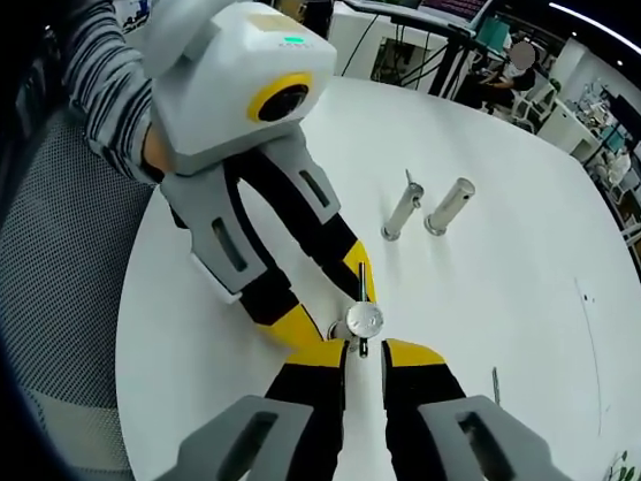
| the spot at pixel <505, 274> observed depth | 21 cm |
| camera range to the spot at pixel <427, 325> | 18 cm |
| camera range to the spot at pixel <151, 158> | 10 cm |
